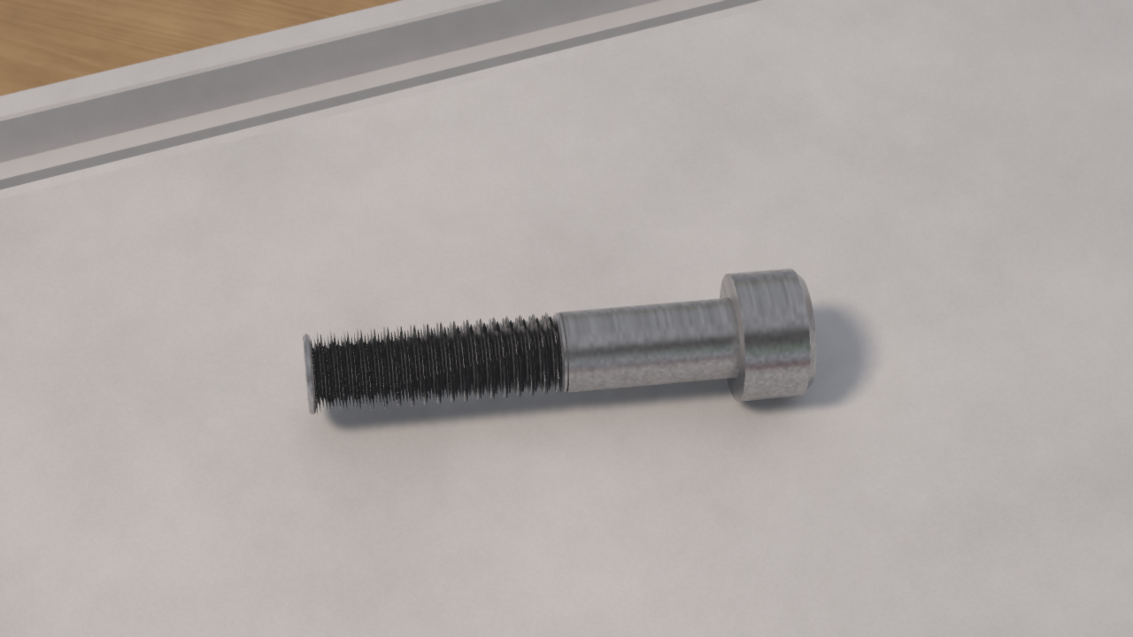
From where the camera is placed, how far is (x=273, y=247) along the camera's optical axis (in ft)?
2.086

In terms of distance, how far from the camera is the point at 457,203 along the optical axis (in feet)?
2.127

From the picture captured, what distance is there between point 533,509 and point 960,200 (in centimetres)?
15.3

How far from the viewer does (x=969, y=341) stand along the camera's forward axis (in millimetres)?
623

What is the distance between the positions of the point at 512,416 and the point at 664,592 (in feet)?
0.204

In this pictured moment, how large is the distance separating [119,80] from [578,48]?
0.714 ft

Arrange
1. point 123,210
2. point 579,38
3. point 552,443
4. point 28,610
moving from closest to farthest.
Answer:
point 28,610 < point 552,443 < point 123,210 < point 579,38

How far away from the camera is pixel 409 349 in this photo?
586 mm

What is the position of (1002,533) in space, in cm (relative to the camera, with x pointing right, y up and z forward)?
(10.2, -5.1, 58.3)

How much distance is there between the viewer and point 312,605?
0.563m

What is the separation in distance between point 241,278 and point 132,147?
0.805 feet

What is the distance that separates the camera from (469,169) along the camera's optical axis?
25.87 inches

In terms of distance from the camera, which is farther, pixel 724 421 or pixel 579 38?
pixel 579 38

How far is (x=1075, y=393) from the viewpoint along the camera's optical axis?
61.3cm

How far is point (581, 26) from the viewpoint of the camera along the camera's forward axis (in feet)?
2.980

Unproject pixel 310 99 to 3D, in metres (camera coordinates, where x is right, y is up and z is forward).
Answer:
(-0.090, 0.077, 0.878)

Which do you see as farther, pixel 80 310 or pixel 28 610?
pixel 80 310
